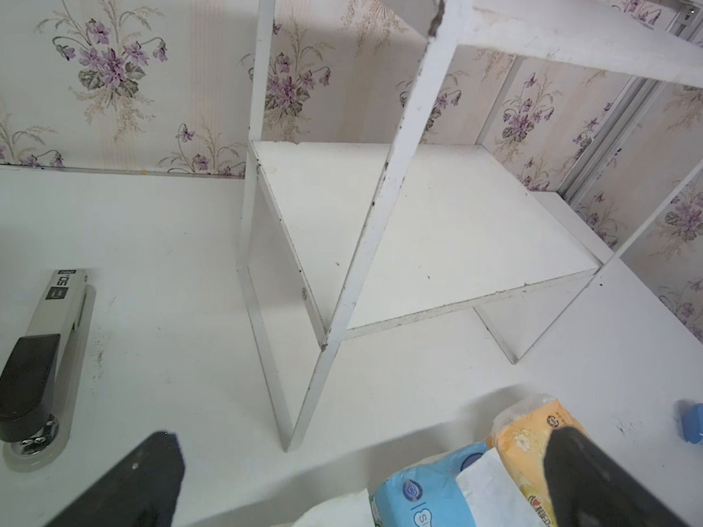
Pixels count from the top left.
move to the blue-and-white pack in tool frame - Right 40mm, down 201mm, forward 88mm
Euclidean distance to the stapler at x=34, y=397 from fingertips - 278mm
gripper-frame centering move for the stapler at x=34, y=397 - Left 221mm, down 119mm
